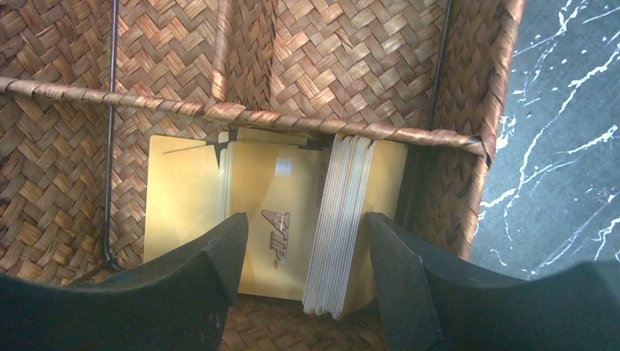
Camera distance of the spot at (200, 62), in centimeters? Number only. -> 18.4
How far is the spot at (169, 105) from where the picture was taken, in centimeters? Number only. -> 11.1
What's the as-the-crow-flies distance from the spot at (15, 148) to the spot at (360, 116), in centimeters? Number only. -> 16.8
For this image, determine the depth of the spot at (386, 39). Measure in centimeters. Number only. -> 17.5
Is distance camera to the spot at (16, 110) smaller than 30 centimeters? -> yes
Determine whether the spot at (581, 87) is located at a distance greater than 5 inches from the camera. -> yes
